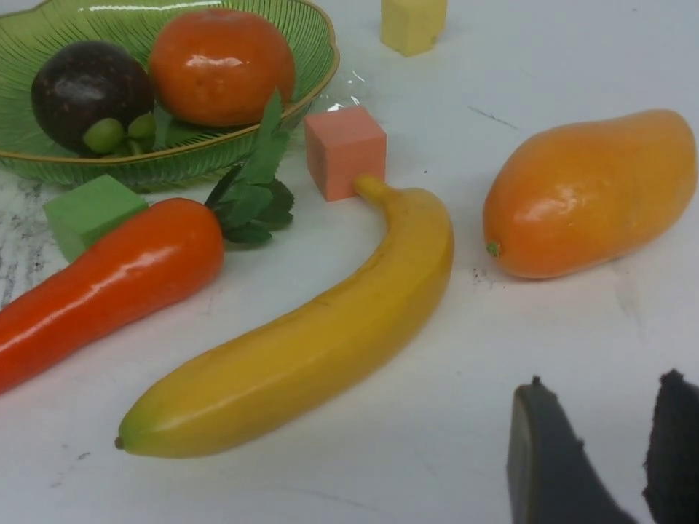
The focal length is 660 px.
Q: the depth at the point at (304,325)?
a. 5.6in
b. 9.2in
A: b
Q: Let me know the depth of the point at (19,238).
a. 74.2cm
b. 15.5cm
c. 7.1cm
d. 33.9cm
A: d
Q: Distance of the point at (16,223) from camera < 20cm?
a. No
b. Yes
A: a
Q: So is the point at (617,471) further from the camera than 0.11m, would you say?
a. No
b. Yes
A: b
